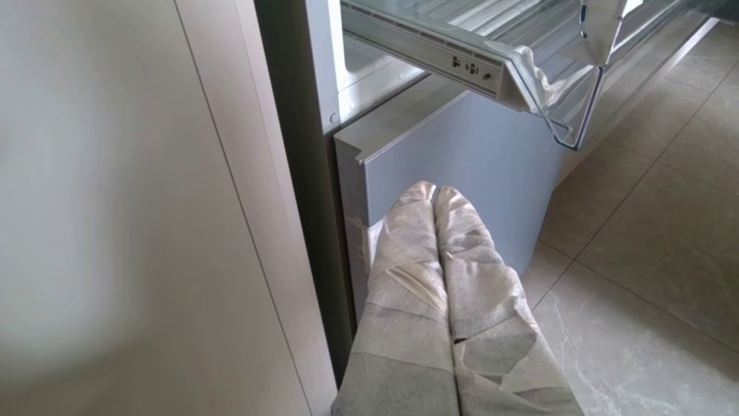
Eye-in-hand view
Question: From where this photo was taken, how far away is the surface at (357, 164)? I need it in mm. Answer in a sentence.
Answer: Along the camera's viewing axis, the surface at (357, 164) is 513 mm out.

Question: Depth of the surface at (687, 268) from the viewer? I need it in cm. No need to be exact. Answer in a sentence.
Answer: The surface at (687, 268) has a depth from the camera of 137 cm.

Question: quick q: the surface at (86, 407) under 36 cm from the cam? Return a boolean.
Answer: false

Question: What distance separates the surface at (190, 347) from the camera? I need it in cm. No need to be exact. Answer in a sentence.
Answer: The distance between the lens and the surface at (190, 347) is 57 cm.

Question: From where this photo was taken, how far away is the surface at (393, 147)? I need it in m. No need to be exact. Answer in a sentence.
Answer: From the lens, the surface at (393, 147) is about 0.53 m away.

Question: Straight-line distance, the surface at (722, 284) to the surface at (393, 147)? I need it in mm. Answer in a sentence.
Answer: The Euclidean distance from the surface at (722, 284) to the surface at (393, 147) measures 1283 mm.

